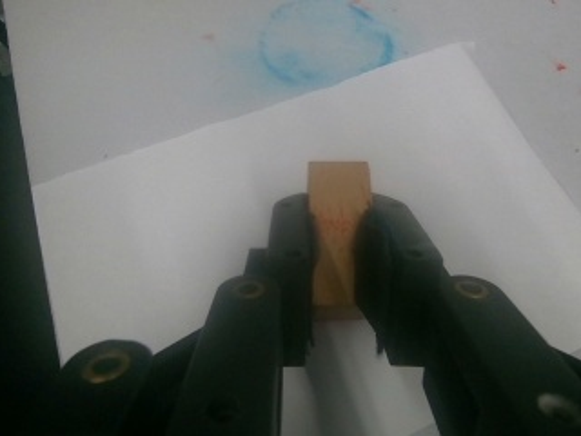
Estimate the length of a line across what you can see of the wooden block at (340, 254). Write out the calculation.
Actual span ≈ 3.9 cm
Endpoints: (340, 162), (340, 318)
Span in pixels = 318 - 162 = 156 px
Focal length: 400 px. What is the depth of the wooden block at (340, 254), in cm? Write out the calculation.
Depth = focal length × actual span / span in pixels = 400 × 3.9 / 156 = 10.0 cm
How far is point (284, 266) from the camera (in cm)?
7.6
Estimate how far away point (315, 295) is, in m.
0.088
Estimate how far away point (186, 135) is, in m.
0.125
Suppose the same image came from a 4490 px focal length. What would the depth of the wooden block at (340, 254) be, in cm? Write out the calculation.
Depth = focal length × actual span / span in pixels = 4490 × 3.9 / 156 = 112.2 cm
